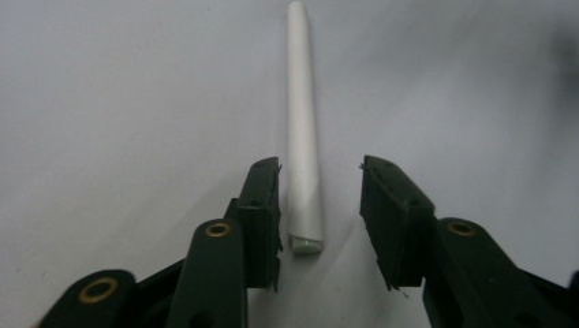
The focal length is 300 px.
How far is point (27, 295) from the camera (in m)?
0.100
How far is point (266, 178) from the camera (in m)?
0.086
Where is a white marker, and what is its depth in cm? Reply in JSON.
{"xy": [305, 200], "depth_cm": 11.6}
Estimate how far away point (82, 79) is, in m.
0.153
